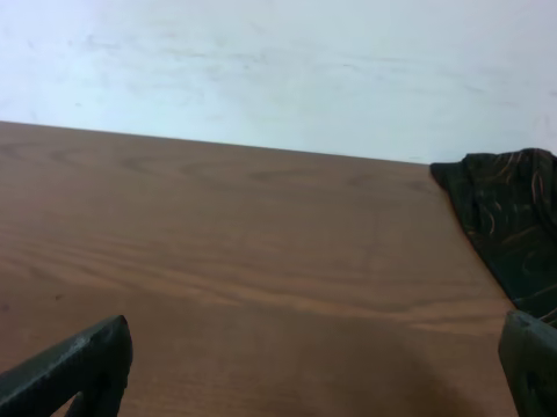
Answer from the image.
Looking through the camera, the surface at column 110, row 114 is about 25.3 inches away.
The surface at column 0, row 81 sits 25.8 inches from the camera.
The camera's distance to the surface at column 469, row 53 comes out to 18.6 inches.
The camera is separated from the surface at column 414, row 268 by 14.6 inches.
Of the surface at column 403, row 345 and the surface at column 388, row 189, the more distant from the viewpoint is the surface at column 388, row 189.
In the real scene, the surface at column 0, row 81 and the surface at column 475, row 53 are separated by 29.0 inches, point to point.
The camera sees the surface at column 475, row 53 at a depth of 18.5 inches.
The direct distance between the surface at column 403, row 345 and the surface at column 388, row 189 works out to 10.3 inches.
